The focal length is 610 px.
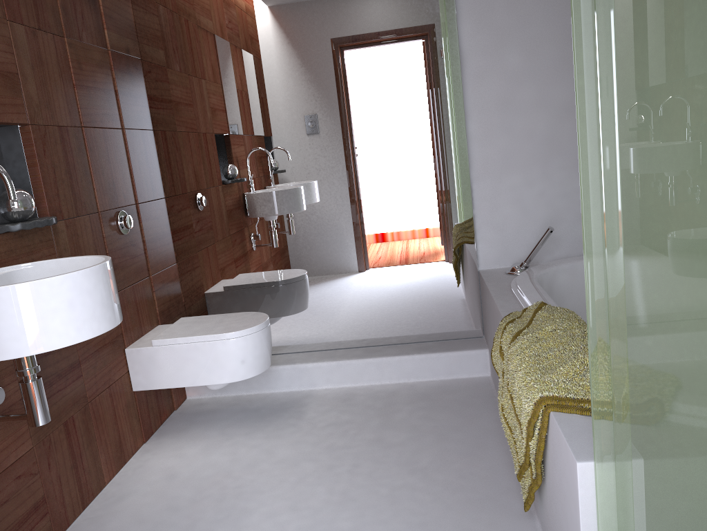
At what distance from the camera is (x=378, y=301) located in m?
2.92

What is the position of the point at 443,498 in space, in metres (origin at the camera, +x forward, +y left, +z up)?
(1.87, -0.28, -0.71)

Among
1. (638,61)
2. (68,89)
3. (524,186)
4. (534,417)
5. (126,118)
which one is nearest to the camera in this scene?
(638,61)

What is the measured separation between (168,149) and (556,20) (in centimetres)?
183

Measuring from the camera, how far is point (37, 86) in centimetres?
202

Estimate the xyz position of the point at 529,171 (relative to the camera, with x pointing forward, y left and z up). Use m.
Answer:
(2.76, -0.79, 0.42)

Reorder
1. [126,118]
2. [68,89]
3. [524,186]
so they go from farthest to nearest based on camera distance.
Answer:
[524,186], [126,118], [68,89]

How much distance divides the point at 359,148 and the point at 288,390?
1.17m

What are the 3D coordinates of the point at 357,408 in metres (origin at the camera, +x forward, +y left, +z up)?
(2.59, -0.02, -0.61)

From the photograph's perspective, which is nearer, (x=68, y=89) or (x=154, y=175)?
(x=68, y=89)

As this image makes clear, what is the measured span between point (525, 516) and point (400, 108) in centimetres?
175

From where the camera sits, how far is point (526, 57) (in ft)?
8.75

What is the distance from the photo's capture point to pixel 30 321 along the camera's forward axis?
4.52ft

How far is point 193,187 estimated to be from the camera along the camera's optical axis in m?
2.90

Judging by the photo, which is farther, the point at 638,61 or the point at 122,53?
the point at 122,53

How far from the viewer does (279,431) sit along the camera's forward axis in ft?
8.10

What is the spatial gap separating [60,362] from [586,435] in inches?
63.6

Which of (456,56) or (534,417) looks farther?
(456,56)

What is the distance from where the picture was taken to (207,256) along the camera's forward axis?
2.96 metres

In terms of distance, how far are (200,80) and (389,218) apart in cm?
107

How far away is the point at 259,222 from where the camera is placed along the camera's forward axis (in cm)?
290

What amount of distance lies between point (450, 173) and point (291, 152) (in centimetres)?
74

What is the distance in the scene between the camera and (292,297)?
2960 millimetres
